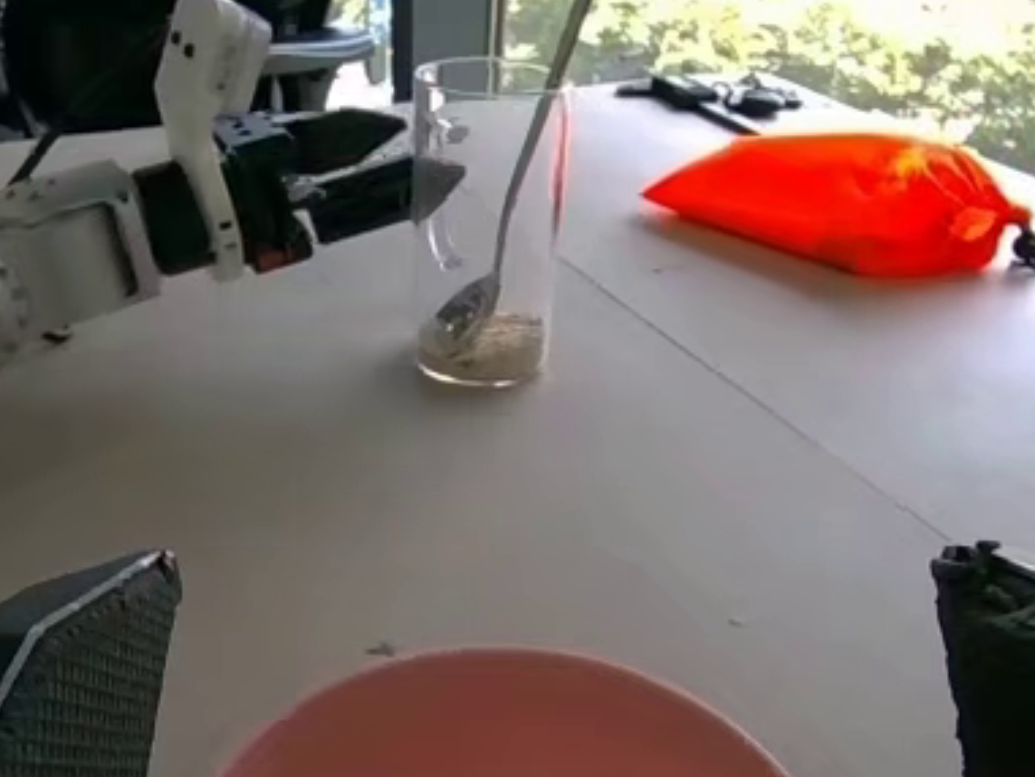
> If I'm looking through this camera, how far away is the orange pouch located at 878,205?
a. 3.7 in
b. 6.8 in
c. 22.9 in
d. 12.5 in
c.
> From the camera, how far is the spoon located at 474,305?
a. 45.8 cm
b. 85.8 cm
a.
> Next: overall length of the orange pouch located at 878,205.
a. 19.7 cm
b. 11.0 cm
a.
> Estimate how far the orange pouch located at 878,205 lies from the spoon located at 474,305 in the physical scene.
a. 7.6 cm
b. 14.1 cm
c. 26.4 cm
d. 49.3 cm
c.
